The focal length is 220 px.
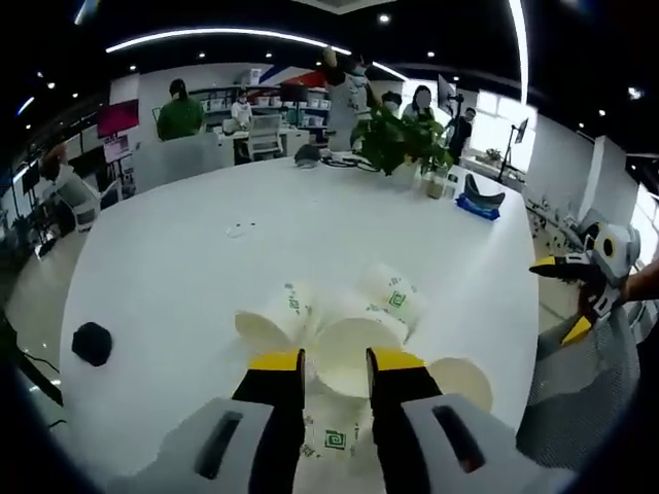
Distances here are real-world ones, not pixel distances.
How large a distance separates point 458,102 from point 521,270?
203.7cm

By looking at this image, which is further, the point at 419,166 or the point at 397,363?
the point at 419,166

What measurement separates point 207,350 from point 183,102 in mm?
2277

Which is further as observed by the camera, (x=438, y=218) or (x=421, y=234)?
(x=438, y=218)

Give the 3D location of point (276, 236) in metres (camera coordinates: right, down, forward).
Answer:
(-0.116, -0.020, 0.423)

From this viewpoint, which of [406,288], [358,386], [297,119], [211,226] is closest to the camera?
[358,386]

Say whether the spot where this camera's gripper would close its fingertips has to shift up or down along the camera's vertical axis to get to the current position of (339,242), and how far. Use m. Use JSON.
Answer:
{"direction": "up", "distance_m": 0.058}

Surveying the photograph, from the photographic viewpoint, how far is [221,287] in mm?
293

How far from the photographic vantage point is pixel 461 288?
13.04 inches

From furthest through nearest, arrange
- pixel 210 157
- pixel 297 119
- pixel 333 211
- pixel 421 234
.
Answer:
pixel 297 119 > pixel 210 157 > pixel 333 211 > pixel 421 234

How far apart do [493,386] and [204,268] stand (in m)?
0.469

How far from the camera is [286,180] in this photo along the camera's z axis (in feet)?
2.388

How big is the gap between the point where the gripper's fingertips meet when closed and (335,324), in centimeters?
4.3

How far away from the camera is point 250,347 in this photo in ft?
0.725

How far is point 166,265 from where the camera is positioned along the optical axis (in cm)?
31.4

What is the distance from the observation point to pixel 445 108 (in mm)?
1580

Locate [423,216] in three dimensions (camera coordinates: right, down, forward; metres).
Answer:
(0.248, -0.083, 0.569)

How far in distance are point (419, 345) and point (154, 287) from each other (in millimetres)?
409

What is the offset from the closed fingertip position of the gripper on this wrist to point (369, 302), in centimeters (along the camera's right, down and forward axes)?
(3.9, 0.9, 10.0)

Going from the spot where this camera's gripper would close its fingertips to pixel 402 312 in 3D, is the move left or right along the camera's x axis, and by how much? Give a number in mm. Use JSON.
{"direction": "right", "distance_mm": 77}

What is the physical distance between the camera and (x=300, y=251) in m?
0.387

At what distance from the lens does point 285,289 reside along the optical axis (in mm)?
226

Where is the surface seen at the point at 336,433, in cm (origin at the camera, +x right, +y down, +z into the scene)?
(0.1, 13.2, 11.1)

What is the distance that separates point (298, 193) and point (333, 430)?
0.595 metres

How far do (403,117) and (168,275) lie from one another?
2.627ft

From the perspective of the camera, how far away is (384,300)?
0.770 ft
